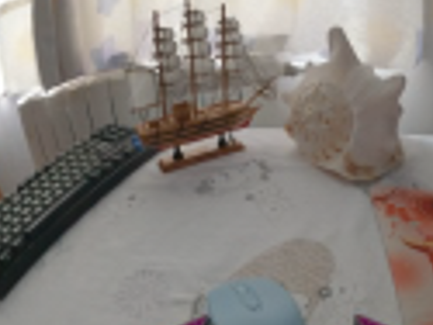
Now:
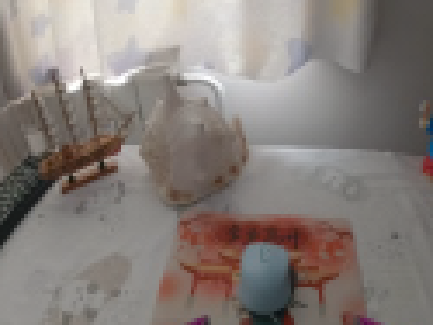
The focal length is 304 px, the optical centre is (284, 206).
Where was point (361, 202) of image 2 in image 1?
out of view
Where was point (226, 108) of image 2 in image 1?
hidden
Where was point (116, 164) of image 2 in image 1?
[239, 142]
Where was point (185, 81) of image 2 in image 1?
[297, 68]
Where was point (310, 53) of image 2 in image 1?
[423, 50]
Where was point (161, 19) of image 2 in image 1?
[265, 3]
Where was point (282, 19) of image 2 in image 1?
[411, 8]
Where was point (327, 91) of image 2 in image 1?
out of view
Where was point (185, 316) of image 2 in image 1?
out of view
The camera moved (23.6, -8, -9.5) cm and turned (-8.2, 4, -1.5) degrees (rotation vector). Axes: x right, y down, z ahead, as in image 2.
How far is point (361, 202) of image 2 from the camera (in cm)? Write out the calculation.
In image 1: out of view, so can't triangulate
Depth by eye ~ 50.0 cm
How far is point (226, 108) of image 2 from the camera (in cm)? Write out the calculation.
In image 1: hidden, so can't triangulate
Depth by eye ~ 76.0 cm
